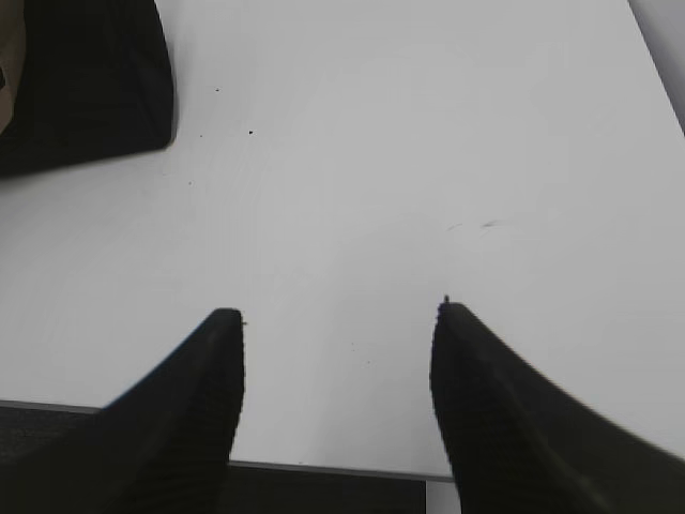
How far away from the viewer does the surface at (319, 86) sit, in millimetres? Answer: 445 mm, roughly.
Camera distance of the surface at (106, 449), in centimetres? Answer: I'd say 6.8 cm.
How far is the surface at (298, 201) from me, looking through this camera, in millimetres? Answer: Depth: 386 mm.
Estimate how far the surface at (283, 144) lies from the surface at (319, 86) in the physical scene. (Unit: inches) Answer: My estimate is 2.7 in.
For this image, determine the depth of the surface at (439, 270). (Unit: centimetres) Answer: Approximately 35.4 cm.
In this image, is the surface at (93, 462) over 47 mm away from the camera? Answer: Yes
